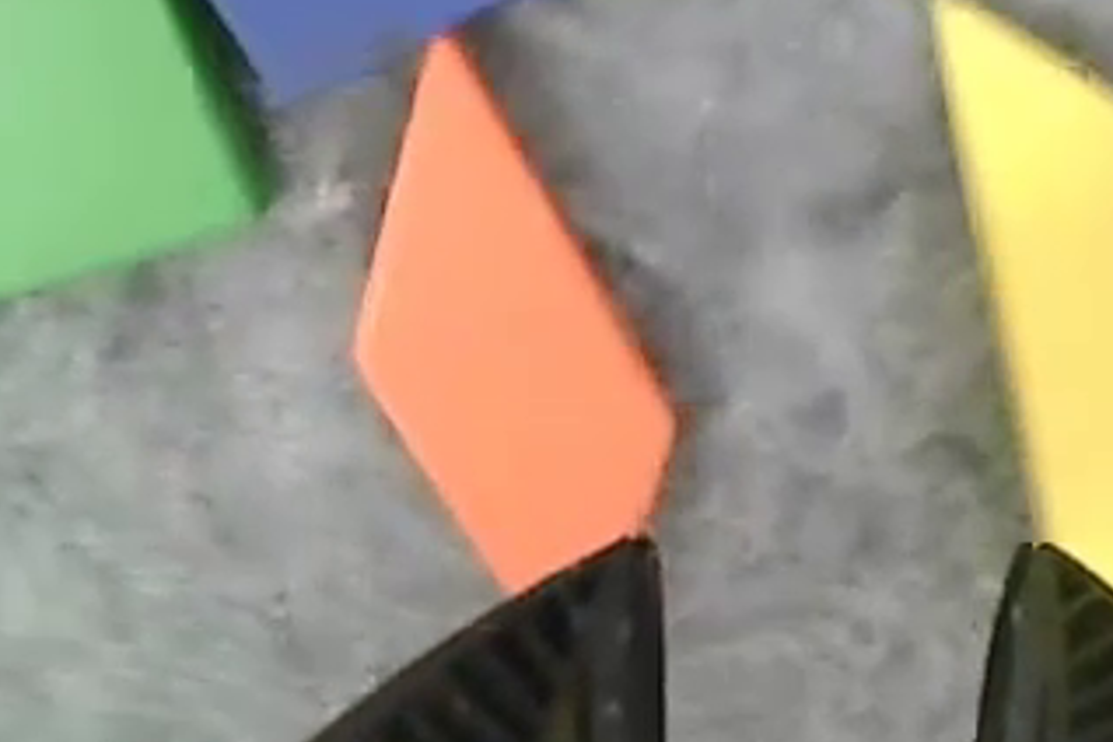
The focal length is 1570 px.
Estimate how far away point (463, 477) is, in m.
0.168
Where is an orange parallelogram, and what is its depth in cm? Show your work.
Position in the image: (509, 369)
Opposite edges: (371, 390), (589, 257)
Size in the image = √((589 - 371)² + (390 - 257)²) = 255 px
True size ≈ 2.7 cm
Depth = focal length · true size / size in the image = 1570 · 2.7 / 255 = 16.6 cm
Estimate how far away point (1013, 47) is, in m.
0.160
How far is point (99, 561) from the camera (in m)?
0.179
